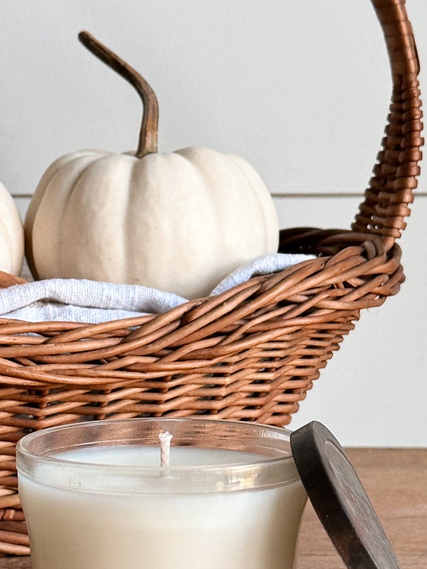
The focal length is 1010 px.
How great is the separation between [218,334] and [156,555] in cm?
22

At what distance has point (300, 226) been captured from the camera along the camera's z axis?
100cm

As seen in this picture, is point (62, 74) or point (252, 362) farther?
point (62, 74)

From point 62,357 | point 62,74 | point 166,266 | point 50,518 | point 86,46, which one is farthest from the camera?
point 62,74

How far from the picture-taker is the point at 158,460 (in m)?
0.46

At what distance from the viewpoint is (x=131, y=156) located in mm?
728

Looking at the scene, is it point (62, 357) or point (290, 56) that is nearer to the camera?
point (62, 357)

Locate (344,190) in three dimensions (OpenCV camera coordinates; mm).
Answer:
(128, -92, 1008)

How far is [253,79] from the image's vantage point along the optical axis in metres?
1.00

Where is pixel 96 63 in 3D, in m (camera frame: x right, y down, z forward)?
(-0.11, -0.21, 0.99)

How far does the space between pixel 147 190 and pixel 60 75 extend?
358mm

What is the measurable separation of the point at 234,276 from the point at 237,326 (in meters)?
0.04

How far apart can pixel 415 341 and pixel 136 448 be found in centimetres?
61

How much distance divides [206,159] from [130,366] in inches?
7.9

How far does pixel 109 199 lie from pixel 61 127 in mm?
343

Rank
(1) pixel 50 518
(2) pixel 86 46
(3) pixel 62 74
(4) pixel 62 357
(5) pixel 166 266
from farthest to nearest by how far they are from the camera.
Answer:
(3) pixel 62 74, (2) pixel 86 46, (5) pixel 166 266, (4) pixel 62 357, (1) pixel 50 518

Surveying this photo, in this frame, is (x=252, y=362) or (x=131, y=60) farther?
(x=131, y=60)

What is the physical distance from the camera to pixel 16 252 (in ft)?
2.27

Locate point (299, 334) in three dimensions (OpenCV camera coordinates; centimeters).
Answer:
(5, 3, 65)

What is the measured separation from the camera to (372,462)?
0.92 metres

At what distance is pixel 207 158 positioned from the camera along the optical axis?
0.72 meters

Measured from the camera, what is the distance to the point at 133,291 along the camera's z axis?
61cm

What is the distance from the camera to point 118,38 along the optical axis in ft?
3.27
